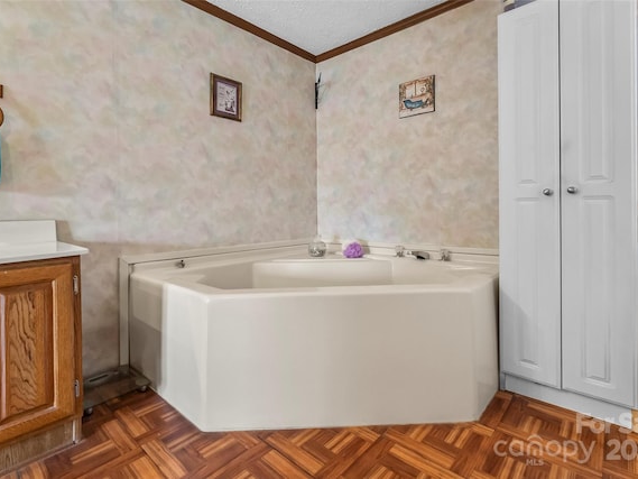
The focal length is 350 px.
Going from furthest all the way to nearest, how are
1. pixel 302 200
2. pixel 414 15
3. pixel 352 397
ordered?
pixel 302 200
pixel 414 15
pixel 352 397

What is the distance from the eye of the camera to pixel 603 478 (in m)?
1.12

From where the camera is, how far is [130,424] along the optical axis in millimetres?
1531

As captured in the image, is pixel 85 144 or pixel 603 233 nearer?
pixel 603 233

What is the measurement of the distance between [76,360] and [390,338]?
4.07 ft

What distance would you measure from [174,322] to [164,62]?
1.50m

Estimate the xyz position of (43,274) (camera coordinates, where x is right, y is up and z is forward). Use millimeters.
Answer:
(-991, -126, 1304)

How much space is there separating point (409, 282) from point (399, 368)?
0.90m

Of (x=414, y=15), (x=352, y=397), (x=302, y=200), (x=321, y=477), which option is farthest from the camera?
(x=302, y=200)

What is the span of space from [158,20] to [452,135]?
187 centimetres

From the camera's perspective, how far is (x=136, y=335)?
1.91 meters

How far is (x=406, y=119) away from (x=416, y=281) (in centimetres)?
113

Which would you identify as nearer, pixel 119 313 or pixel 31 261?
pixel 31 261

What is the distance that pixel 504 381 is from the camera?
5.56 feet

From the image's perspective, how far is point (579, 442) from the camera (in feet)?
4.27

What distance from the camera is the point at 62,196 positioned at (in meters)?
1.74

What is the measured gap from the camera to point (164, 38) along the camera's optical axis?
2063 mm

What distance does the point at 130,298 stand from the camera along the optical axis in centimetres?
195

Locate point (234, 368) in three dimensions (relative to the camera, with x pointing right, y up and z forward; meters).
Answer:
(-0.34, -0.53, 1.44)

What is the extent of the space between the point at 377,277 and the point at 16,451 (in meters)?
1.90

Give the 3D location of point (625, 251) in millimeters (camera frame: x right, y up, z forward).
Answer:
(1203, -49, 1325)

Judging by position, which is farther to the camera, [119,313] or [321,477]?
[119,313]

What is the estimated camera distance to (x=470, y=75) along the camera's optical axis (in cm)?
212
